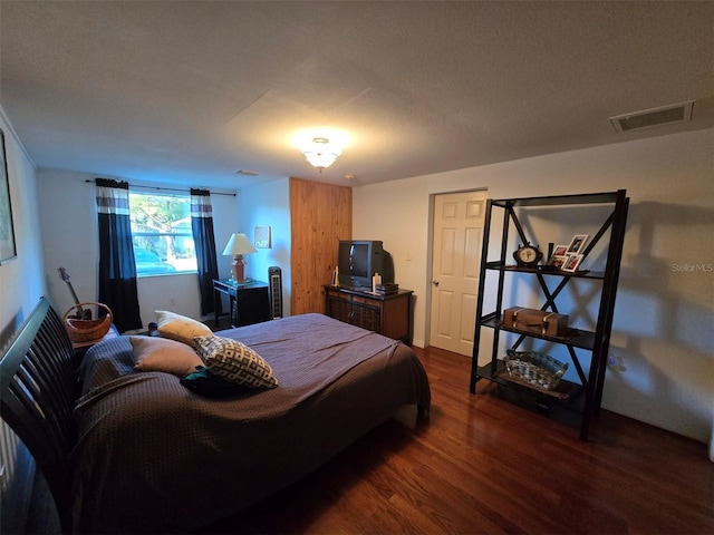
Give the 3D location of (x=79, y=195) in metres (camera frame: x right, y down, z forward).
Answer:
(-3.50, -0.91, 3.58)

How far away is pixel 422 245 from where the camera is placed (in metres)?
3.64

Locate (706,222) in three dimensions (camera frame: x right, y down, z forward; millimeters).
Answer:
(2450, -316, 1985)

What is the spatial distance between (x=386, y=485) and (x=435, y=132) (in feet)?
7.65

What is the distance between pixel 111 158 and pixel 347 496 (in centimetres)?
366

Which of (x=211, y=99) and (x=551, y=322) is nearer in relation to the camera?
(x=211, y=99)

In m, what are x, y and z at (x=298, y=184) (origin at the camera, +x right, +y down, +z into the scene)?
(-0.78, -1.11, 3.78)

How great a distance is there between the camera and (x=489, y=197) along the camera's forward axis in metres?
3.04

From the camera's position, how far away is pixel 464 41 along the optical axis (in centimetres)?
111

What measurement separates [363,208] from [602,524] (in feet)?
12.3

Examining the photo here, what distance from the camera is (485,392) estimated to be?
2.65m

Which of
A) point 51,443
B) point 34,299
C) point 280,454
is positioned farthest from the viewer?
point 34,299

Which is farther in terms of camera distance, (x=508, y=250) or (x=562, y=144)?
(x=508, y=250)

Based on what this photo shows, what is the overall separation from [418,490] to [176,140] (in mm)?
2994

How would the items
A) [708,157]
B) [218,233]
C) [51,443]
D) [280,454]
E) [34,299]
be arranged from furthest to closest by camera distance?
1. [218,233]
2. [34,299]
3. [708,157]
4. [280,454]
5. [51,443]

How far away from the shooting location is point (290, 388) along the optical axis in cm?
163

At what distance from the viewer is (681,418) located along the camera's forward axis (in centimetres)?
212

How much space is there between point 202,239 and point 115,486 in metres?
3.96

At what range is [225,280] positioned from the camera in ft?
15.2

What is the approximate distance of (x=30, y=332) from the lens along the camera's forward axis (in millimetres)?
1470

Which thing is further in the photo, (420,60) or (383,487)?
(383,487)

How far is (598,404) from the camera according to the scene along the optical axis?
2359 mm

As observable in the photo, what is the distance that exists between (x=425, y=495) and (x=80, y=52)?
2696 millimetres
